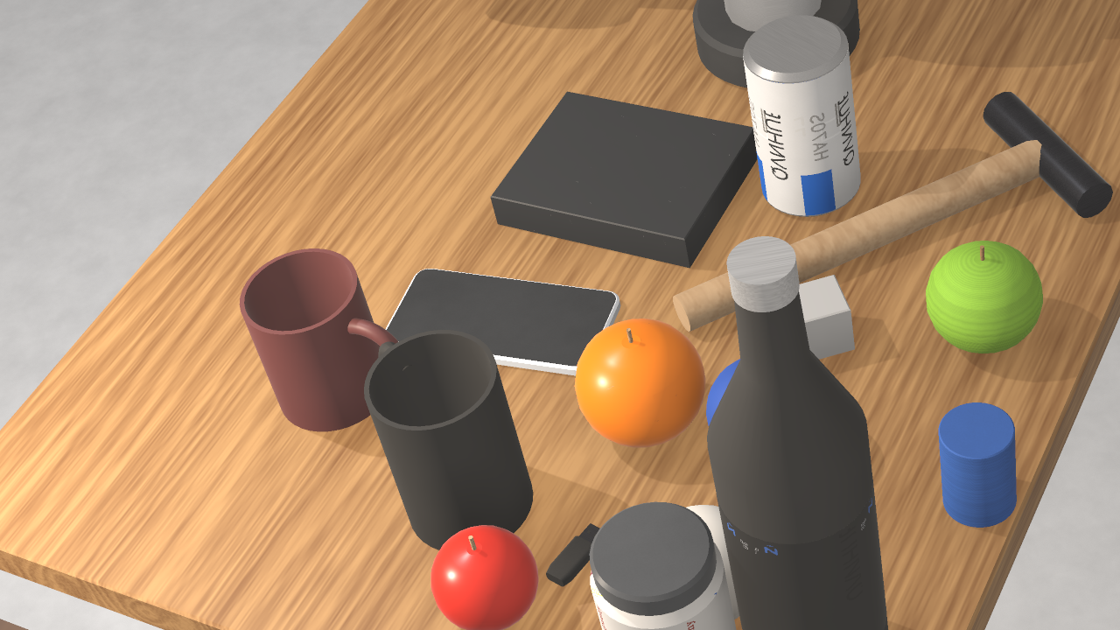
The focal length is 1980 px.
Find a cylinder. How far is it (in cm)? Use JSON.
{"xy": [977, 464], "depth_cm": 107.2}
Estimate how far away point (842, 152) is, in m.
1.277
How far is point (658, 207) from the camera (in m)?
1.304
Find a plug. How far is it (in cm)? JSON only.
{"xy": [572, 557], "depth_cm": 113.7}
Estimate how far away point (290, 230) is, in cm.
139.6
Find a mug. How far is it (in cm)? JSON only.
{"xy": [319, 353], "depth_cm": 120.4}
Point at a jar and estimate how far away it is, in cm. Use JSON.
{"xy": [659, 571], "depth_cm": 95.7}
